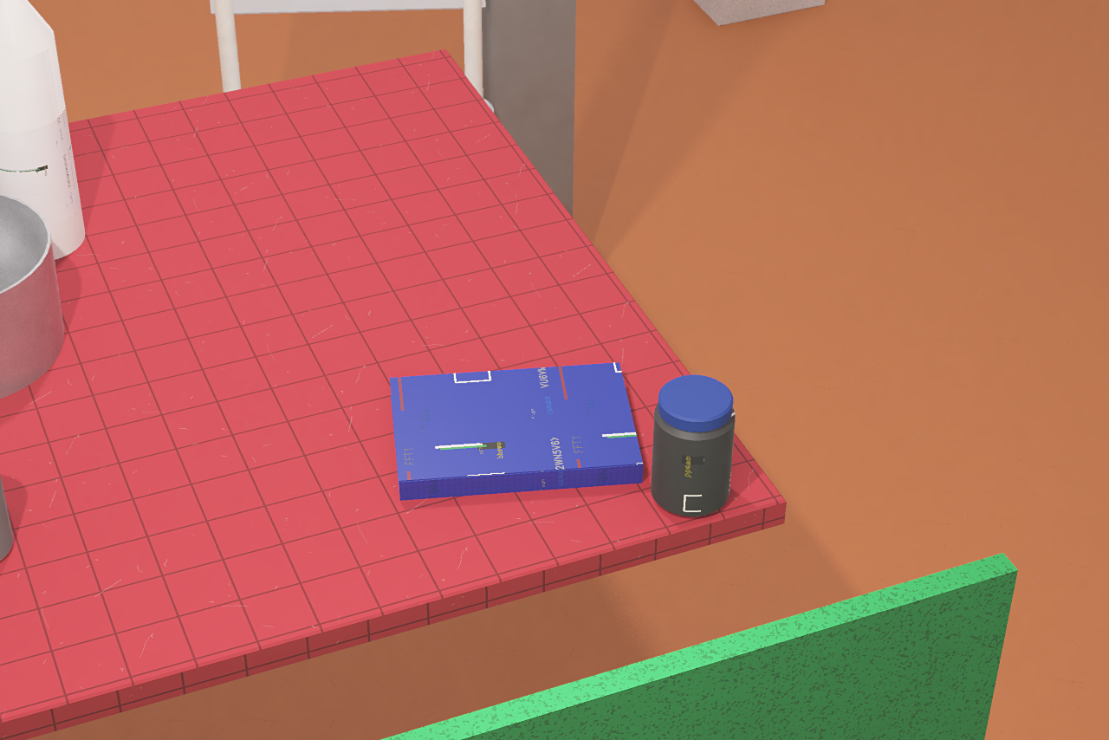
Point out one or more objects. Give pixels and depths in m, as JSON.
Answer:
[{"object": "book", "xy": [513, 431], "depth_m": 1.893}]

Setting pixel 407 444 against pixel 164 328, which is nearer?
pixel 407 444

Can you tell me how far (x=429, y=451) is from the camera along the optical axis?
1870 mm

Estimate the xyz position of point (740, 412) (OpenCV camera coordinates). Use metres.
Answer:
(0.306, 0.069, 3.441)

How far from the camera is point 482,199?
2233mm

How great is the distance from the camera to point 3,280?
208.8cm

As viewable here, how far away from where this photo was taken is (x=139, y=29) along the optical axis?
4.44m

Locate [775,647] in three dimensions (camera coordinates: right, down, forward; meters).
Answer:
(0.155, 0.194, 1.461)

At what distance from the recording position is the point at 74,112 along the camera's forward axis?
4.17 m

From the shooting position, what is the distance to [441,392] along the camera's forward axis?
1.94 meters

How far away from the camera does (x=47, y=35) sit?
6.625 ft

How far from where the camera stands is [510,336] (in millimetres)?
2043

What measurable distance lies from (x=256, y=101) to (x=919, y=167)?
195.0 cm

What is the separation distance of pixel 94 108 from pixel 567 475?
2.58m

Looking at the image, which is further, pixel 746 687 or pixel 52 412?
pixel 52 412

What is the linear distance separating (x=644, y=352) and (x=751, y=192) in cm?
198.1

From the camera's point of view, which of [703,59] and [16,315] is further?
[703,59]

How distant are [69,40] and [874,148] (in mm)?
1694
